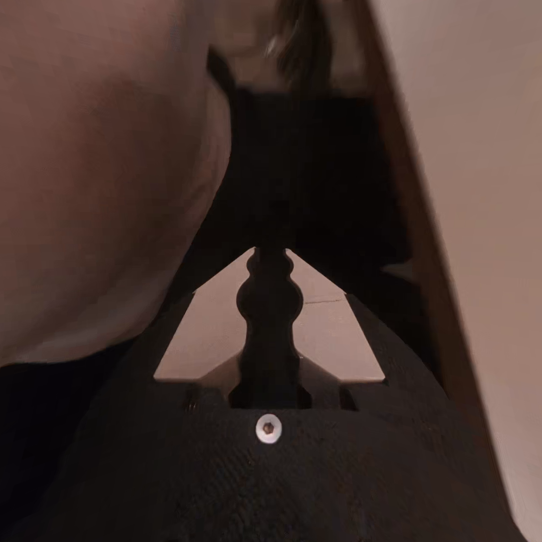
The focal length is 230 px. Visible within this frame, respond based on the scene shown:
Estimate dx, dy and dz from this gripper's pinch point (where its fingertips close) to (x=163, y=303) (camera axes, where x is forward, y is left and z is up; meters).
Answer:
(0.046, 0.094, -0.042)

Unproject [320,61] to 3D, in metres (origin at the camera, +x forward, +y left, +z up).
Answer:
(0.597, -0.129, 0.550)

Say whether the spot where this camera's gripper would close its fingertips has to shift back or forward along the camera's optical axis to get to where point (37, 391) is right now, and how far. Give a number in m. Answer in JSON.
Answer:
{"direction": "forward", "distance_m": 0.065}

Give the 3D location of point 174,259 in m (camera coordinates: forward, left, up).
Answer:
(0.180, 0.077, 0.009)

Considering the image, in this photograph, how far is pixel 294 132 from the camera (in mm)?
219

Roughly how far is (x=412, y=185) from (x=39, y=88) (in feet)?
0.572

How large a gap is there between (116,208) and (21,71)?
1.97 inches

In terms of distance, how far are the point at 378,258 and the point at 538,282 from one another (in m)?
0.082

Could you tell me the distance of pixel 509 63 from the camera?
0.140 meters

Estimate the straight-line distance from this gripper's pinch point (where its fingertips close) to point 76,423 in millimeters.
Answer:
277

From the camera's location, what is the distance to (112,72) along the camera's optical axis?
0.281 ft

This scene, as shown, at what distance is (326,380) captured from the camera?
65 mm

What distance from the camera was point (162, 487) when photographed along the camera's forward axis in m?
0.042

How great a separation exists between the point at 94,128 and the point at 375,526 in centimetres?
13.9

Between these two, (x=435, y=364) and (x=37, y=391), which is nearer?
(x=435, y=364)

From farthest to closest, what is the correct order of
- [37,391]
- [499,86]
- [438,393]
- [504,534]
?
1. [37,391]
2. [499,86]
3. [438,393]
4. [504,534]

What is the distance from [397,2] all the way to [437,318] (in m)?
0.211

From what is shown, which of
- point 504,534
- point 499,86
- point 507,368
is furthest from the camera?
point 499,86

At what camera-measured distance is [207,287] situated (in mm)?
100

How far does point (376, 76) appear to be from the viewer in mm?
161

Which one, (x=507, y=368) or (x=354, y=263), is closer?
(x=507, y=368)

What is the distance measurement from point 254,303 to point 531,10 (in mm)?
261

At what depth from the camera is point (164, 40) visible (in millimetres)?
98

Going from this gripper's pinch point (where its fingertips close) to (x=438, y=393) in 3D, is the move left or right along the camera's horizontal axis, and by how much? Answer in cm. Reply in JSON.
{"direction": "right", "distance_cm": 4.5}

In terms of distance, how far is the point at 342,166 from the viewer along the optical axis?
203mm

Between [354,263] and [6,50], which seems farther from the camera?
[354,263]

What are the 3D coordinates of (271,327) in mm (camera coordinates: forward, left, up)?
(174, -1, -43)
